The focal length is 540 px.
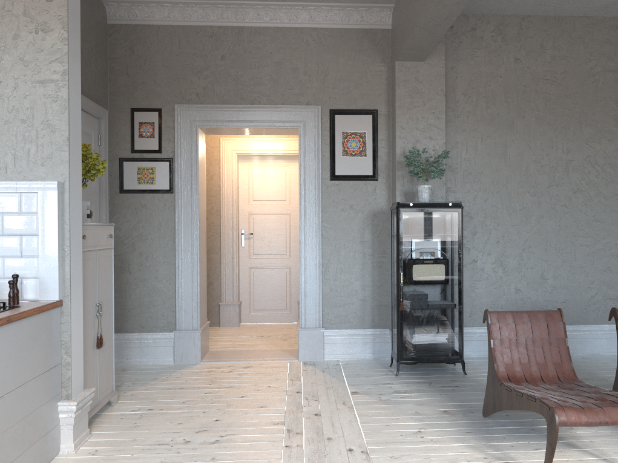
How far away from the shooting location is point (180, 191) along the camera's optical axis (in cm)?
502

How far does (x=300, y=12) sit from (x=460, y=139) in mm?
1929

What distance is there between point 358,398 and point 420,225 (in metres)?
1.50

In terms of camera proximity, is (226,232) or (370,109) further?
(226,232)

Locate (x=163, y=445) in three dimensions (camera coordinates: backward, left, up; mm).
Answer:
(-3132, 836, -1234)

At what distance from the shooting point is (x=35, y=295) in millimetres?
3025

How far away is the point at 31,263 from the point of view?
3.02 metres

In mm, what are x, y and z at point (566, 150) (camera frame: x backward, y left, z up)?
(-5117, -2511, 787)

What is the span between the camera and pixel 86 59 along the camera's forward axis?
453 centimetres

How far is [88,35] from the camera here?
14.9ft

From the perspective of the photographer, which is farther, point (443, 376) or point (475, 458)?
point (443, 376)

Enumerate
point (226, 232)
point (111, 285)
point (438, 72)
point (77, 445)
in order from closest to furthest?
point (77, 445), point (111, 285), point (438, 72), point (226, 232)

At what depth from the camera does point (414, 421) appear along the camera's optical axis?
3414 mm

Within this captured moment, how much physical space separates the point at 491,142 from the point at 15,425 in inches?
173

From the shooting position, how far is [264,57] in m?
5.05

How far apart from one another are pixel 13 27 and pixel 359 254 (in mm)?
3232

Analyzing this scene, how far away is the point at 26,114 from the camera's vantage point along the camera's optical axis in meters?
3.06

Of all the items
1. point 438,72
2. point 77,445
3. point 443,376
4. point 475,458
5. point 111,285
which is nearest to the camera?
point 475,458

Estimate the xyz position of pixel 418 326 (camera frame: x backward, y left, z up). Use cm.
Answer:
(-447, -92, -80)

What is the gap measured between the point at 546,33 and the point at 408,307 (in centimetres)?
302

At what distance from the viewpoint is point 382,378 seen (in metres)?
4.42

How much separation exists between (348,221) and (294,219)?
6.72 feet

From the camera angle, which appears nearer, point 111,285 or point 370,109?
point 111,285
